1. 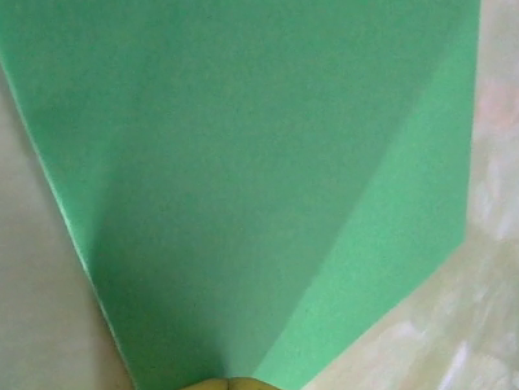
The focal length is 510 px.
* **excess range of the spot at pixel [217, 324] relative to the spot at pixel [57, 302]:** 2 centimetres
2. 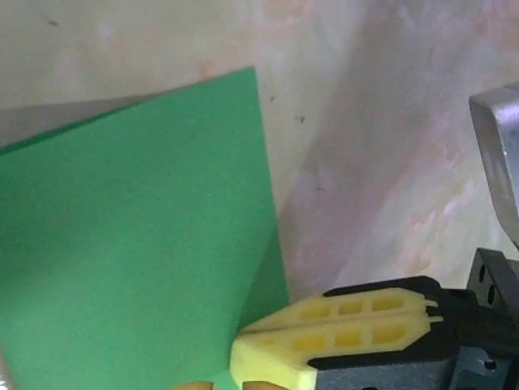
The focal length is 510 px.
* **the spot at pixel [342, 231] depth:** 21 centimetres
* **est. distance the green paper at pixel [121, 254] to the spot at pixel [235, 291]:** 5 centimetres
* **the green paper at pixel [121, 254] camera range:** 13 centimetres
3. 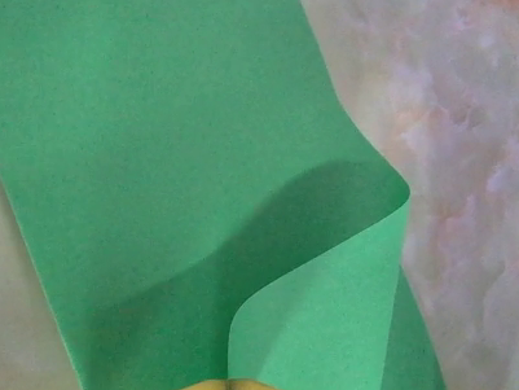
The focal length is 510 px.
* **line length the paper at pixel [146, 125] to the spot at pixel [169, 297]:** 4 centimetres
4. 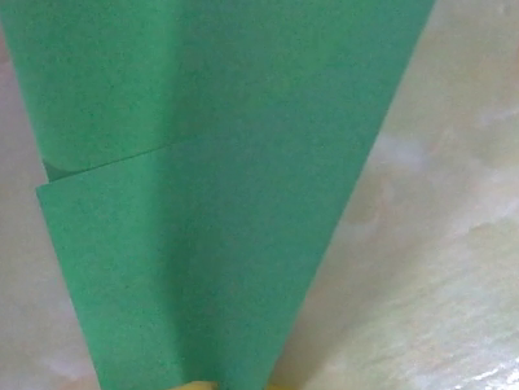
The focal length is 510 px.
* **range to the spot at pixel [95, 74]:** 9 centimetres
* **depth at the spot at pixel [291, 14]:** 10 centimetres
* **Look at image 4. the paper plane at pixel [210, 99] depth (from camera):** 10 centimetres
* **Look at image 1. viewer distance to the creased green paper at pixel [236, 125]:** 7 centimetres
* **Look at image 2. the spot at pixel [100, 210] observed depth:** 13 centimetres
